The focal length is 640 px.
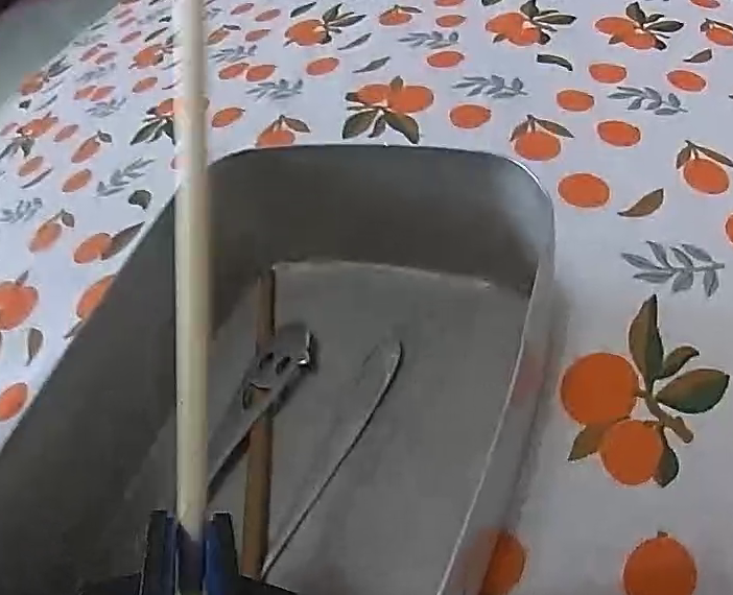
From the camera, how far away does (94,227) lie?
31.3cm

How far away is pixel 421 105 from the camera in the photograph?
1.032 feet

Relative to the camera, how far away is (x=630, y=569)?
5.91 inches

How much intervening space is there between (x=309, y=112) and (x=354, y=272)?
134mm

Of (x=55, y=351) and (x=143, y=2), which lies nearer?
(x=55, y=351)

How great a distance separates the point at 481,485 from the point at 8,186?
38.3 cm

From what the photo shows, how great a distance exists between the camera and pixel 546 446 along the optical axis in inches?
7.09

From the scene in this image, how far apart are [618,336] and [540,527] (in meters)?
0.070

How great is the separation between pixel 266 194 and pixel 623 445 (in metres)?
0.144

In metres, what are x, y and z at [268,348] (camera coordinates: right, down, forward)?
(-0.034, 0.018, 0.223)

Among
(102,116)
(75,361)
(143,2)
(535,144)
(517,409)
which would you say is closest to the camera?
(517,409)

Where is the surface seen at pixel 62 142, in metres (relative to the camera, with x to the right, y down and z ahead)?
(-0.201, -0.112, 0.397)

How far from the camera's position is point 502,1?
1.254 feet

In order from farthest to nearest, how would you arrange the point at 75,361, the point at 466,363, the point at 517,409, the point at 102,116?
the point at 102,116 → the point at 466,363 → the point at 75,361 → the point at 517,409

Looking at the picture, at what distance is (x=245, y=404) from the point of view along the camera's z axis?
209 millimetres

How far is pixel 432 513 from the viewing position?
0.171 metres

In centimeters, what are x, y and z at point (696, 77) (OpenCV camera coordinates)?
(17.7, -11.4, 28.9)

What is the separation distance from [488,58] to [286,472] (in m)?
0.252

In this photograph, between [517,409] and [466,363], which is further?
[466,363]

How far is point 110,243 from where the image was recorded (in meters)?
0.297

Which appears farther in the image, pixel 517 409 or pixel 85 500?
pixel 85 500

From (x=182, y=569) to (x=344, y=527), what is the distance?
0.237 feet

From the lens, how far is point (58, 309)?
272mm
